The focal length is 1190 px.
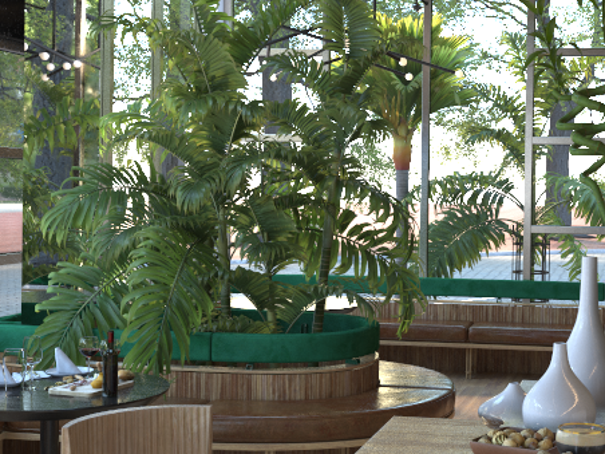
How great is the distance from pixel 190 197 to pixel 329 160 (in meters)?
0.96

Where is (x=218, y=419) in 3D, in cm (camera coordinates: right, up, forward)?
(-44, -103, 652)

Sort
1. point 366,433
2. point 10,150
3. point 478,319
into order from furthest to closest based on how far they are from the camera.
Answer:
1. point 478,319
2. point 10,150
3. point 366,433

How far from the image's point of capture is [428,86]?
1095 cm

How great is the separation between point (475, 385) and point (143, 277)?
4157mm

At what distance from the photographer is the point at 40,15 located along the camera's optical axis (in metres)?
7.58

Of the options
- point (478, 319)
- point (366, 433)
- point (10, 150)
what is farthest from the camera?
point (478, 319)

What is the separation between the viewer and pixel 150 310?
681cm

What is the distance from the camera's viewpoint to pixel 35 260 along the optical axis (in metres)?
7.62

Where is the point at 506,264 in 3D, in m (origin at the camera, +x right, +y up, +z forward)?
(1.88, -0.35, 10.86)

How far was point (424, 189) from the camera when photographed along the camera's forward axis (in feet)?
36.1

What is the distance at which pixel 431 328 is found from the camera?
10.4 m

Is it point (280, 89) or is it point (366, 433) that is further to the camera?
point (280, 89)

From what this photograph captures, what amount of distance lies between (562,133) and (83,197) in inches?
195

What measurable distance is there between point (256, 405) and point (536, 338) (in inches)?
159

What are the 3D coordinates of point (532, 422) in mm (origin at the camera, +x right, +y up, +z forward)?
(471, -401, 2412)

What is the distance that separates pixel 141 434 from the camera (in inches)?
132

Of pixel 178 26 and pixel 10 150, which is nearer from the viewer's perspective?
pixel 10 150

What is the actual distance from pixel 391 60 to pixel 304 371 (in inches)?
190

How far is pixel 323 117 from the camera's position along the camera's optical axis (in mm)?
7634

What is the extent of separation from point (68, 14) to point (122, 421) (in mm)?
5091

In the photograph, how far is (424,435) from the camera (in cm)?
330

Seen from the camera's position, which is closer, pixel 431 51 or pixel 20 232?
pixel 20 232
